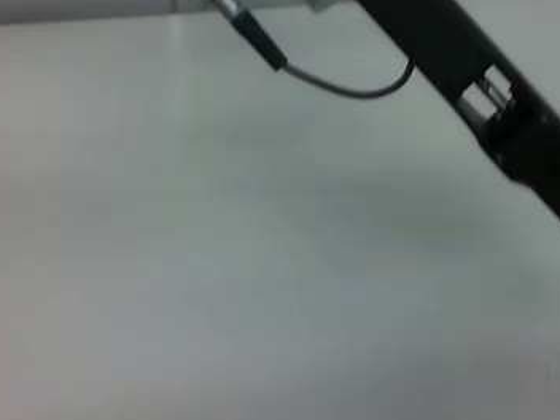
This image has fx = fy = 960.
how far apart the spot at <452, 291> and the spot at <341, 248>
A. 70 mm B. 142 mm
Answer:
A
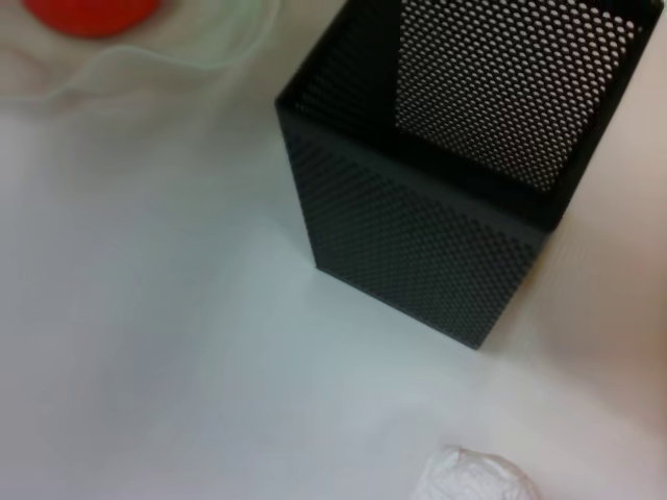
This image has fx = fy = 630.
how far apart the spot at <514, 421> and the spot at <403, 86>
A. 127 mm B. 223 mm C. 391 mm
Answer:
A
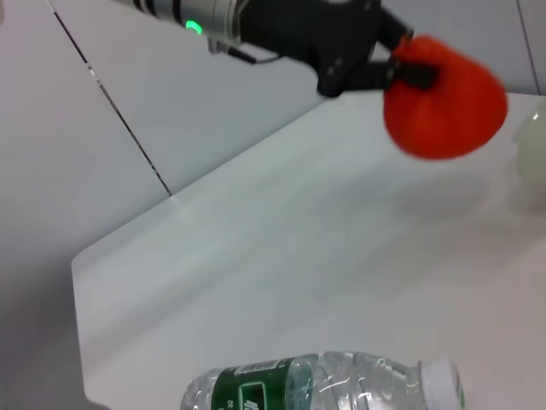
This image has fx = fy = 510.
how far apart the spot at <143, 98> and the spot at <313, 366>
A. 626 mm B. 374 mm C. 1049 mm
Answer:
A
